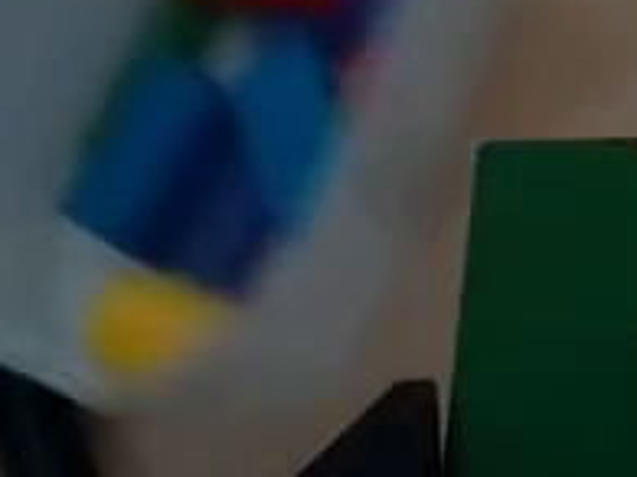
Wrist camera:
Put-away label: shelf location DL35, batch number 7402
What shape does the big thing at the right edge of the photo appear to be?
A rectangle with straight sides

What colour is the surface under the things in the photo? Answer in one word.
Brown

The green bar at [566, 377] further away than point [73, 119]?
no

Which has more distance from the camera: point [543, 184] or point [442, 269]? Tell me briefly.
It's point [442, 269].

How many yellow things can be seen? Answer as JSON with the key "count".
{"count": 1}

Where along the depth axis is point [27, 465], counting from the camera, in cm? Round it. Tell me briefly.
Approximately 33 cm.

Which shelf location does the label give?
Shelf location DL35

